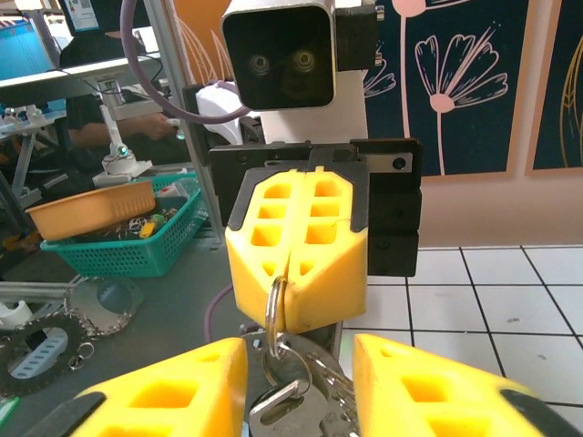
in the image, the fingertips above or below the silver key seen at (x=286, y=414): above
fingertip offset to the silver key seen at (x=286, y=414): left by 4 mm, down by 33 mm, forward by 7 mm
